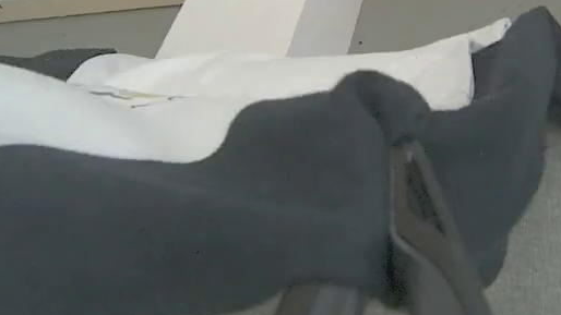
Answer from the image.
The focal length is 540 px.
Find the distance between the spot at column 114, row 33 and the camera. In this image, the depth of the spot at column 114, row 33 is roughly 45.8 inches.
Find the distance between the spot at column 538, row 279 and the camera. In this image, the depth of the spot at column 538, row 279 is roughly 8.3 inches.
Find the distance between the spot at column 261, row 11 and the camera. In this image, the depth of the spot at column 261, row 11 is roughly 29.6 inches.
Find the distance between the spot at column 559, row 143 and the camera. In this image, the depth of the spot at column 559, row 143 is roughly 9.4 inches.
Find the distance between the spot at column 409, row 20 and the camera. In this image, the depth of the spot at column 409, row 20 is roughly 32.2 inches.
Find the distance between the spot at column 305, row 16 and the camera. In this image, the depth of the spot at column 305, row 16 is roughly 28.4 inches.
